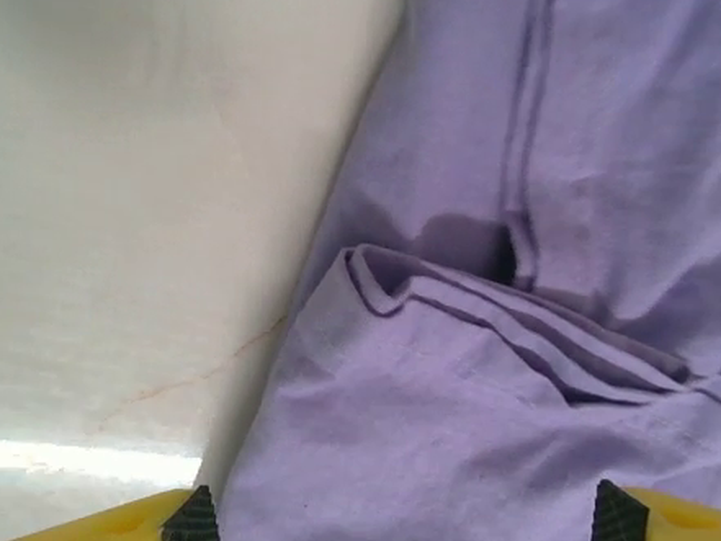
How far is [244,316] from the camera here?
0.550 feet

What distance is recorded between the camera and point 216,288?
162 mm

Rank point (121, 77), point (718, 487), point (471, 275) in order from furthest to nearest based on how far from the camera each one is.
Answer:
point (718, 487), point (471, 275), point (121, 77)

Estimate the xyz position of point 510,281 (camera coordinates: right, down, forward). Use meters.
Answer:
(0.045, 0.003, 0.188)

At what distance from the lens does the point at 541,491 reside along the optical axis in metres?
0.224

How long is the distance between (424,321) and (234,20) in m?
0.086

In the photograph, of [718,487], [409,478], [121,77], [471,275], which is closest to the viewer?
[121,77]

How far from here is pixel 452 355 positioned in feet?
0.607

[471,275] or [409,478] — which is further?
[409,478]

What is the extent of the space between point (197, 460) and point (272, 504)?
0.095 ft

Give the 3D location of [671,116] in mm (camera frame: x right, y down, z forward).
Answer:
(96, -48, 195)

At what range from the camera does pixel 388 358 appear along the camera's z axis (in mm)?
180

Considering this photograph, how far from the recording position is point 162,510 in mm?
84

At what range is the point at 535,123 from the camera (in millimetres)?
178

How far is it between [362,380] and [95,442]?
71 mm

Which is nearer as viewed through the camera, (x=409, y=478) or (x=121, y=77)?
(x=121, y=77)

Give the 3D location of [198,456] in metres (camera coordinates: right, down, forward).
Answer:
(-0.044, 0.051, 0.178)

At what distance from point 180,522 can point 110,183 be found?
0.087 m

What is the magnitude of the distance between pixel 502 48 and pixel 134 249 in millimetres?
105

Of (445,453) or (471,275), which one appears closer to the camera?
(471,275)

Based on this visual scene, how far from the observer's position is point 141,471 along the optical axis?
6.81 inches

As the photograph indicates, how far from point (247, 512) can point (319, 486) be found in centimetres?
2.2

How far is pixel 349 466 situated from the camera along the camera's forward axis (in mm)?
197
